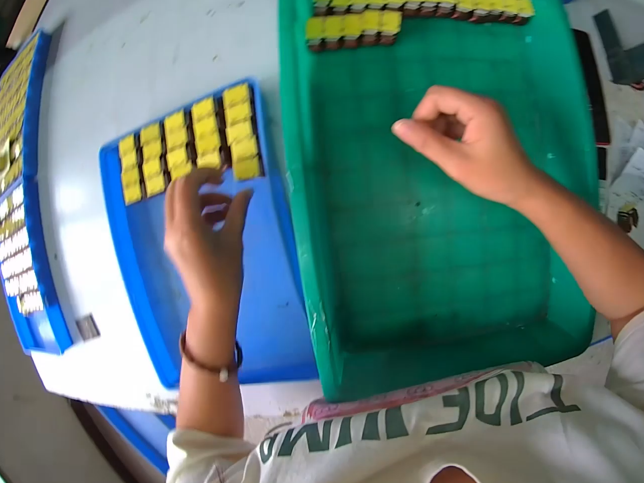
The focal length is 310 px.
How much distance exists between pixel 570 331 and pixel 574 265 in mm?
114

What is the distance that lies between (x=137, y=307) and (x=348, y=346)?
0.26 meters

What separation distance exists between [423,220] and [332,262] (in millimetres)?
105

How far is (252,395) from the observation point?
1.235ft

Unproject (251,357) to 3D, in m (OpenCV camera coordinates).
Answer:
(-0.091, 0.140, 0.355)

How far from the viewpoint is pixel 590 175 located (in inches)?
8.10

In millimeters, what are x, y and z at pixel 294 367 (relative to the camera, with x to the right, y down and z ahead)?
(-38, 152, 355)

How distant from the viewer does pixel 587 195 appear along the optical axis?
0.696 ft

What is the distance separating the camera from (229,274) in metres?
0.25

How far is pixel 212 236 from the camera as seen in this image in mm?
245

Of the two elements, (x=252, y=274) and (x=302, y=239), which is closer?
(x=302, y=239)

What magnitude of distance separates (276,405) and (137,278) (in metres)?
0.24

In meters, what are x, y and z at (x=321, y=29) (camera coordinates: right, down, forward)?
(-0.010, -0.209, 0.256)

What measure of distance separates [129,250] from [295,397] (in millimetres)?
281

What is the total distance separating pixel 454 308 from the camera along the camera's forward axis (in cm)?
31.6

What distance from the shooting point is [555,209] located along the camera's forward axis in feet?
0.60

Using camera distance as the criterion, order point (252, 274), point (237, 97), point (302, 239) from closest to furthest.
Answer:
1. point (302, 239)
2. point (237, 97)
3. point (252, 274)

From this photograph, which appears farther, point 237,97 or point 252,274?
point 252,274

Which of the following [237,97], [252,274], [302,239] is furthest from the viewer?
[252,274]

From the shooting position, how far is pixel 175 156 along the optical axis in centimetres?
29.0

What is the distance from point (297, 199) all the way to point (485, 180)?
143 millimetres

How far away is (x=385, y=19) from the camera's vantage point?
246 mm
